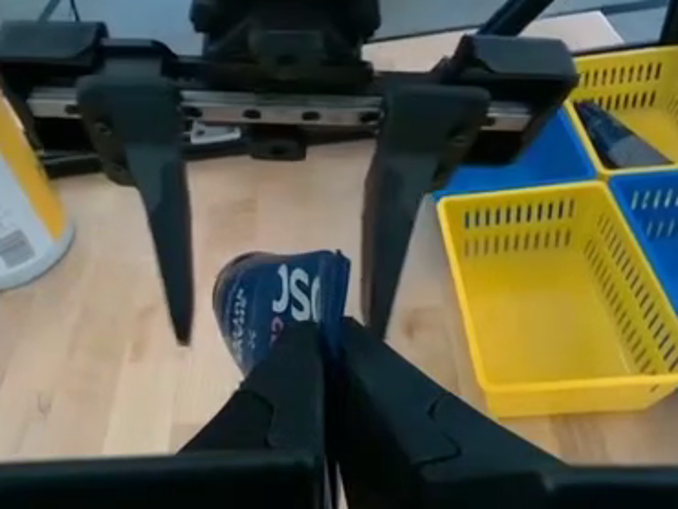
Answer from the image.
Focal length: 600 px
- How wide is the yellow basket near <579, 346> where the fingers would close on it, in millimeters?
= 116
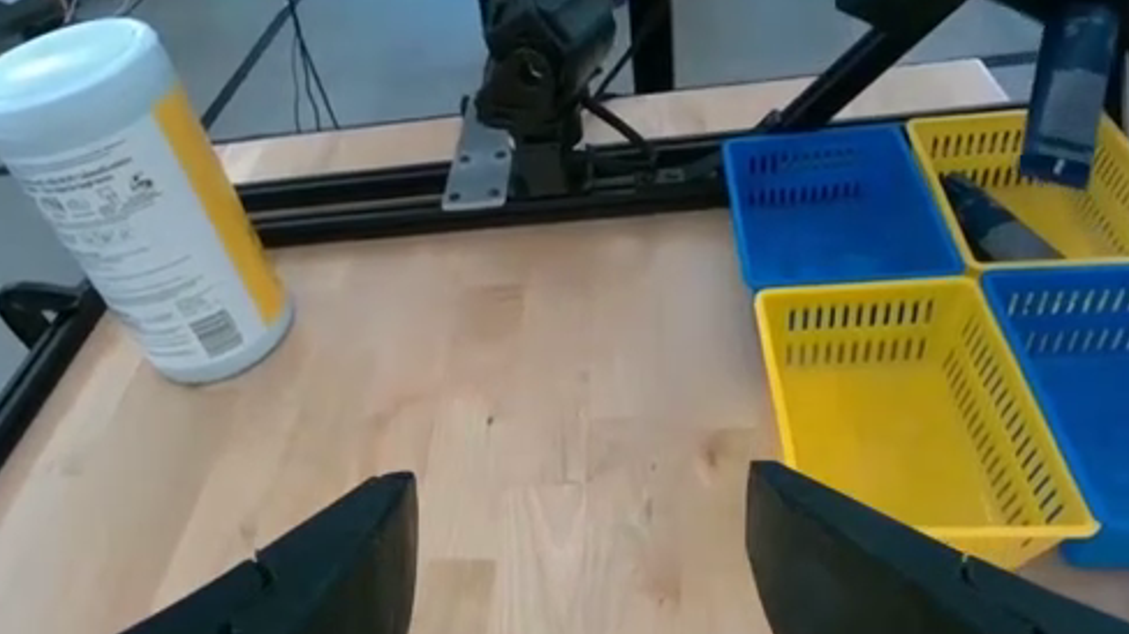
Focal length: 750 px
- How wide is the white-and-yellow canister where the fingers would close on it, in millimeters?
= 101
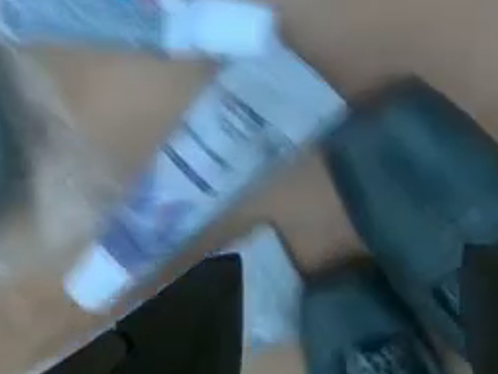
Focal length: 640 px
- How wide is the white tube near <268, 107> where the fingers would close on it, in millimeters?
= 26
